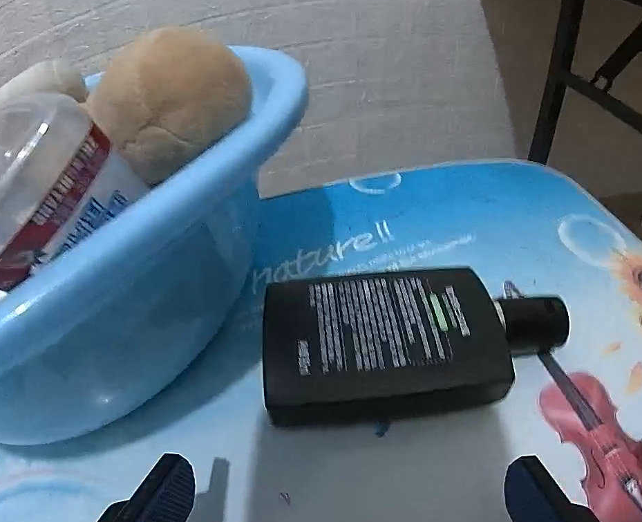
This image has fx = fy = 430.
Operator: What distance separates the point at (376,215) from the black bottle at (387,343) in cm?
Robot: 11.5
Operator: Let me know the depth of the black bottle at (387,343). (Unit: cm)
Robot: 14.3
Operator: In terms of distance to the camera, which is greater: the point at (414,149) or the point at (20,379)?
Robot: point at (414,149)
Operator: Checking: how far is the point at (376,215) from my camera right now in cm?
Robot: 24.3
